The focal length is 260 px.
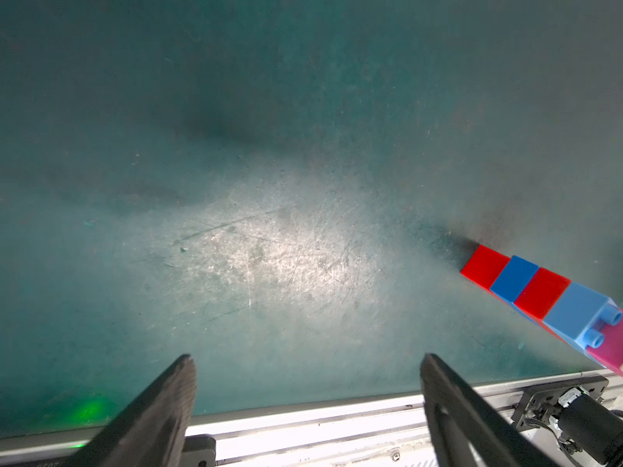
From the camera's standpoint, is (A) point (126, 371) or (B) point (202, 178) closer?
(B) point (202, 178)

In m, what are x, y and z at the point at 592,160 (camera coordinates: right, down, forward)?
(0.272, -0.067, 0.255)

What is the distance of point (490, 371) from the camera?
1.038 ft

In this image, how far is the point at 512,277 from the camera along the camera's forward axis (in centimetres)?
19.9

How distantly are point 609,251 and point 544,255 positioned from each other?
11.9cm

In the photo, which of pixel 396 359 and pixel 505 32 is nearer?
pixel 505 32

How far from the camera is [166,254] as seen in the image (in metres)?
0.157

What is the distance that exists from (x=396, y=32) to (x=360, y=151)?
6.9 centimetres

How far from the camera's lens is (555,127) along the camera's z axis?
225 mm

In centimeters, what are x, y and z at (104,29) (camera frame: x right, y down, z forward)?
(-9.5, -8.8, 11.7)

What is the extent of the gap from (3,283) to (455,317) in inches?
13.22

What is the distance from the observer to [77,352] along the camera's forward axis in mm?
159

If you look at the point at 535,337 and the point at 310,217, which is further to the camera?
the point at 535,337

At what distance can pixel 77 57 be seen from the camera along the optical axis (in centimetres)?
11.7

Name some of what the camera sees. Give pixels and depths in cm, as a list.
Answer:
- red block [531, 289]: 18.6 cm

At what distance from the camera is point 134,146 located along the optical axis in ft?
0.442

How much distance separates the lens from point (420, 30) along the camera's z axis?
6.40 inches

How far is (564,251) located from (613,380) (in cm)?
33.5
